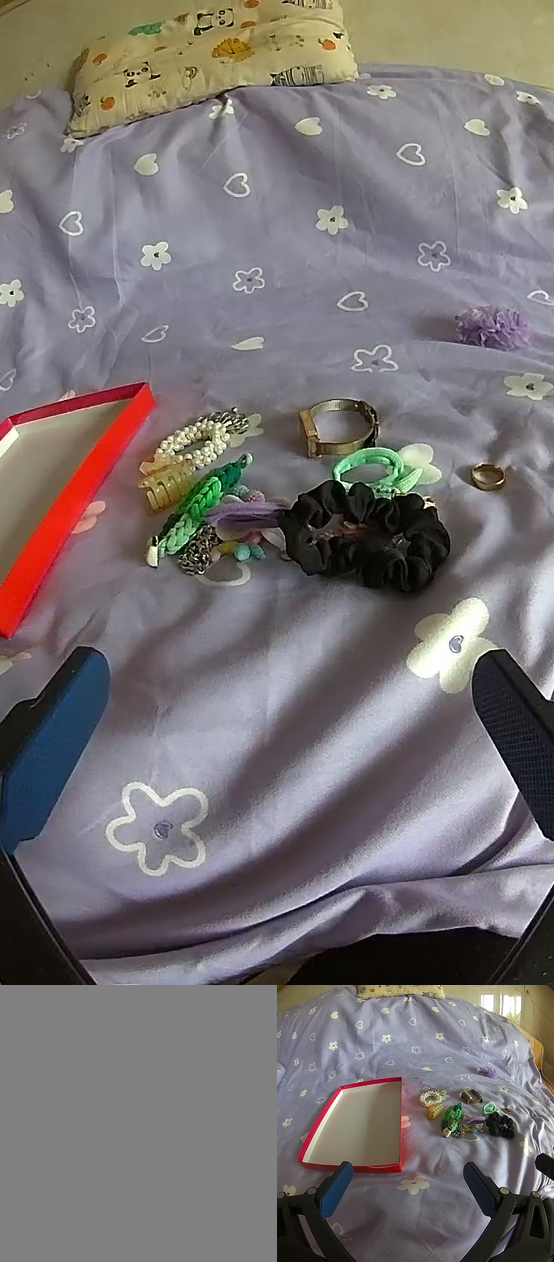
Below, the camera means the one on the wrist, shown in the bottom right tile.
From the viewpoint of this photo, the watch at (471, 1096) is 341 millimeters away.
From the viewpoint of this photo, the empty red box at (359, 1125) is 274 millimeters away.
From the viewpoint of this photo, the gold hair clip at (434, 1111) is 272 millimeters away.
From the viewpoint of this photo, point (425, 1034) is 507 millimeters away.
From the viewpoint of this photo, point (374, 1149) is 229 millimeters away.
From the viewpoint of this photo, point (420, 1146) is 226 millimeters away.
